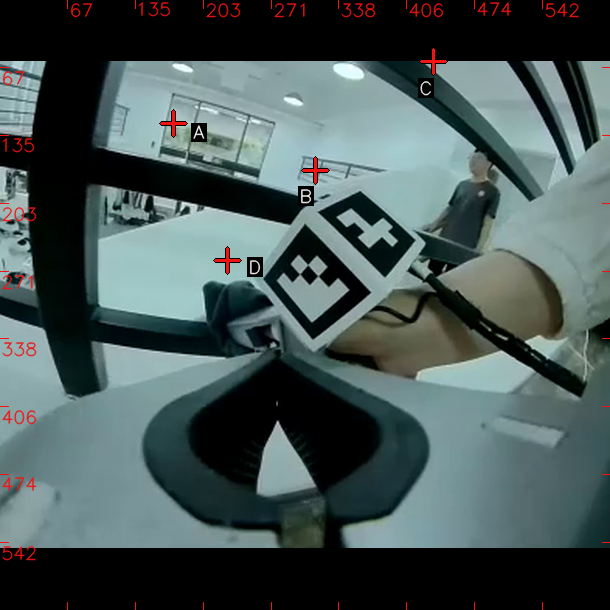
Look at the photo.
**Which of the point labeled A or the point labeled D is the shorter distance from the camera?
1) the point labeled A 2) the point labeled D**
2

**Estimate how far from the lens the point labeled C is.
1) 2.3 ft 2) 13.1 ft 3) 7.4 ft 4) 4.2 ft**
3

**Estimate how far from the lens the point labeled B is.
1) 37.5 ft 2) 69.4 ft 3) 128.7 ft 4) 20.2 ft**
4

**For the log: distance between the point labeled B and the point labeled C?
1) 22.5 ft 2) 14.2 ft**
2

